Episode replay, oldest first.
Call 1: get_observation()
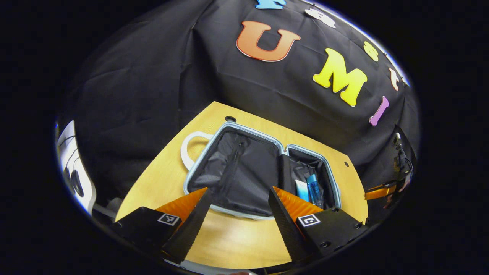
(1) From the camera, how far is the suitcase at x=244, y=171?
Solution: 27 cm
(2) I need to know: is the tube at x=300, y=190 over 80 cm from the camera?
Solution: No
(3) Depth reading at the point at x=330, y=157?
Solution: 59 cm
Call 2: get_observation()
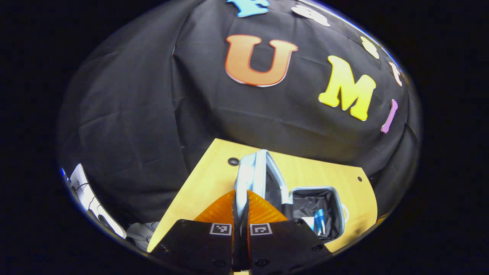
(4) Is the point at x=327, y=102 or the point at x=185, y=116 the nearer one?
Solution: The point at x=327, y=102
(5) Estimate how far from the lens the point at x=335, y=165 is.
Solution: 58 cm
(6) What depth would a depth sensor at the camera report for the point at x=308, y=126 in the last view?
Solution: 52 cm
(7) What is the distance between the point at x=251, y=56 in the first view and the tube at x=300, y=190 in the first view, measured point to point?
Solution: 67 cm
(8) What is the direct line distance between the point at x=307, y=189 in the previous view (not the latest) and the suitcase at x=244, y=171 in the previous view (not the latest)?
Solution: 23 cm
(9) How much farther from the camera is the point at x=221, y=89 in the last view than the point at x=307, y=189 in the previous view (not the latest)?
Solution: 17 cm
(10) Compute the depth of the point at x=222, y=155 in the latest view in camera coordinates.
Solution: 53 cm
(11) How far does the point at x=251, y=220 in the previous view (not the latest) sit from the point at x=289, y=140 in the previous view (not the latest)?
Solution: 47 cm
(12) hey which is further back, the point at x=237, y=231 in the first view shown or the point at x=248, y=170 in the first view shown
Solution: The point at x=248, y=170 in the first view shown
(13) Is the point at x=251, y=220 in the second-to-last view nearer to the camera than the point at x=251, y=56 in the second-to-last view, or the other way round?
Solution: The point at x=251, y=220 in the second-to-last view
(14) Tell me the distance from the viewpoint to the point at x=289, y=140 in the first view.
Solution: 58 cm
